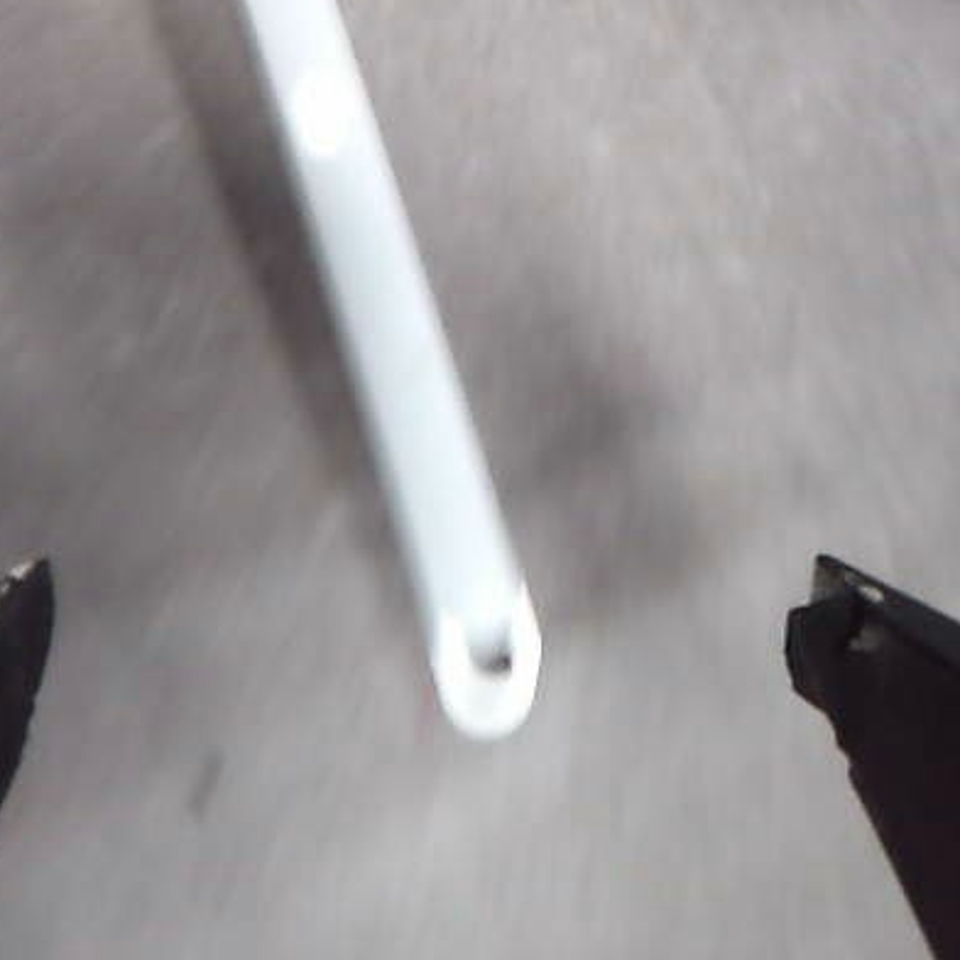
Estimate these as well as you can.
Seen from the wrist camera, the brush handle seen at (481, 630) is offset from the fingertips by 1.0 centimetres to the right.
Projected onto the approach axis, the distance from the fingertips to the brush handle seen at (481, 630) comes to 7.3 centimetres.
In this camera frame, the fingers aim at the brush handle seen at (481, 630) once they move down.
